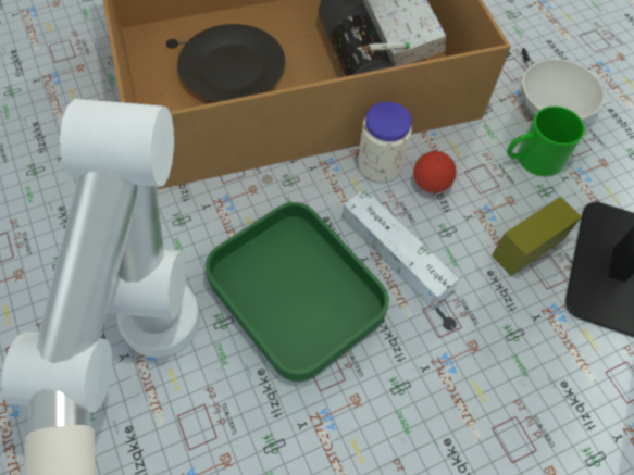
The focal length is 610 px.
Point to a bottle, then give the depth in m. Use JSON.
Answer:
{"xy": [350, 30], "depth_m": 1.082}

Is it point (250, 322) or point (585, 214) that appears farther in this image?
point (585, 214)

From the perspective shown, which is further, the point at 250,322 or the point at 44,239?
the point at 44,239

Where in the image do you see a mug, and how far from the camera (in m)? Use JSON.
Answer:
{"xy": [543, 150], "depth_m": 0.993}

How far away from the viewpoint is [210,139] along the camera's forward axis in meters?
0.940

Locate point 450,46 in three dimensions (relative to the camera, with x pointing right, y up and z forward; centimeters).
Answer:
(25.1, 35.9, 114.6)

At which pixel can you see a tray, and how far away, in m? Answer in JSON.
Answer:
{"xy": [297, 290], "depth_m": 0.922}

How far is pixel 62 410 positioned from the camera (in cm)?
67.3

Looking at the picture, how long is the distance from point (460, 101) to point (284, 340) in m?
0.506

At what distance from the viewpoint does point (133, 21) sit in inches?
46.61

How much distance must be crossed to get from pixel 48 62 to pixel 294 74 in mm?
463

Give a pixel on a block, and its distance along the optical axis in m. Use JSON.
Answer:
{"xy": [535, 236], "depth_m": 0.901}

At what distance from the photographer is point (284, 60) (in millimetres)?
1136

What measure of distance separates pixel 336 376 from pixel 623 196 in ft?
1.907

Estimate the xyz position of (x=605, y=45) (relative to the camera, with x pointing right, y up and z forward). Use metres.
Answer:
(0.568, 0.379, 1.206)

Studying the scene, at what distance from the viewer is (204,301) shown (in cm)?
91.3

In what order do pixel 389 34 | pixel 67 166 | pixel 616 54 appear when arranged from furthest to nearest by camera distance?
1. pixel 616 54
2. pixel 389 34
3. pixel 67 166

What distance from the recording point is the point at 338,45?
1094mm

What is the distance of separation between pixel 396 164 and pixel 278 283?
0.272 meters

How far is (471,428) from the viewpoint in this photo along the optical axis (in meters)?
0.831

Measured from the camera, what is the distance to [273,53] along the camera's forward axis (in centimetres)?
114.9
